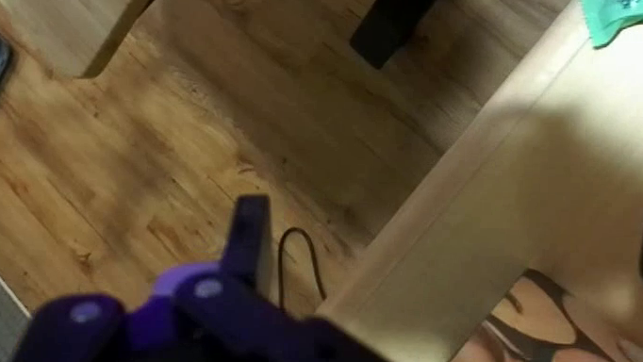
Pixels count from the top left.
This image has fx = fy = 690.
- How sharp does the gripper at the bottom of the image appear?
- Blurry and out of focus.
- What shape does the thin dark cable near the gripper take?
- The cable bends into a narrow arch, like an upside-down U.
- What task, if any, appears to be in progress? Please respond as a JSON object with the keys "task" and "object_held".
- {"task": "unclear", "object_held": null}
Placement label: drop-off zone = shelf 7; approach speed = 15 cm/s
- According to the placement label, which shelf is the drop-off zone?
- Shelf 7.
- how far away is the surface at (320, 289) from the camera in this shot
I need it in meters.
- 1.38 m
